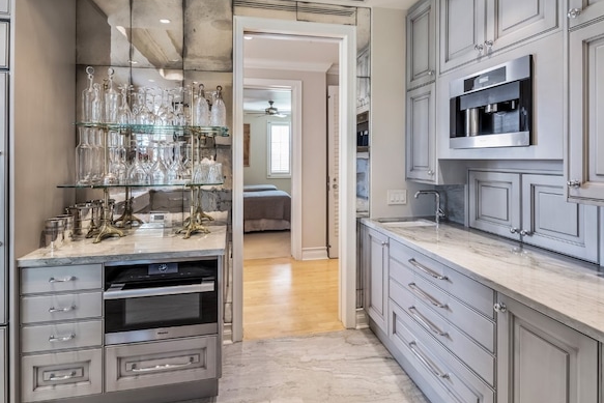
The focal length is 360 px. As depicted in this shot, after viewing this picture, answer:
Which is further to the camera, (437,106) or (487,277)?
(437,106)

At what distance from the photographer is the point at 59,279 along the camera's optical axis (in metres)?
1.84

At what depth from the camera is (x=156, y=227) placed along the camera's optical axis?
8.23 feet

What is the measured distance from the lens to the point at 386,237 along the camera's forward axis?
251cm

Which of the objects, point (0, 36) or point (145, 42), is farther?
point (145, 42)

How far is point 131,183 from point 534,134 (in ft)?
7.31

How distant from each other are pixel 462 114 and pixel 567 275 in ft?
3.64

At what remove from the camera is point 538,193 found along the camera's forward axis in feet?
6.73

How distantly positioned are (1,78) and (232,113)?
4.27 feet

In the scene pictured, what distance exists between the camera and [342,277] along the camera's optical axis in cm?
299

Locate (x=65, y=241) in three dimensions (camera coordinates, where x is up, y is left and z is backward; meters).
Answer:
(-0.23, 1.37, -2.11)

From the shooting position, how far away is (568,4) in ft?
4.77

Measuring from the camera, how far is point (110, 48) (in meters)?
2.45

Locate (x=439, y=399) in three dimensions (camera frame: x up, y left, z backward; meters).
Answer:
(-1.04, -0.72, -1.94)

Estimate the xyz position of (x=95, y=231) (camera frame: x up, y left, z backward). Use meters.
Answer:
(-0.19, 1.28, -2.26)

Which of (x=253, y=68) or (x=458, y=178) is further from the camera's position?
(x=253, y=68)

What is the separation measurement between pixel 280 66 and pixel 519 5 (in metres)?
3.36

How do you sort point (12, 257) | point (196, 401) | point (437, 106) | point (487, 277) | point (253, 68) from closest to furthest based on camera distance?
point (487, 277)
point (12, 257)
point (196, 401)
point (437, 106)
point (253, 68)

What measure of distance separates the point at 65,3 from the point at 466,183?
9.57 feet

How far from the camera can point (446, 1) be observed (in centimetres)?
238

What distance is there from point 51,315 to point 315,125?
3.79 m

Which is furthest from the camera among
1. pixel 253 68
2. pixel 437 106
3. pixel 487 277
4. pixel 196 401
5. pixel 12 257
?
pixel 253 68

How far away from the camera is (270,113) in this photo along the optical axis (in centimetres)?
820
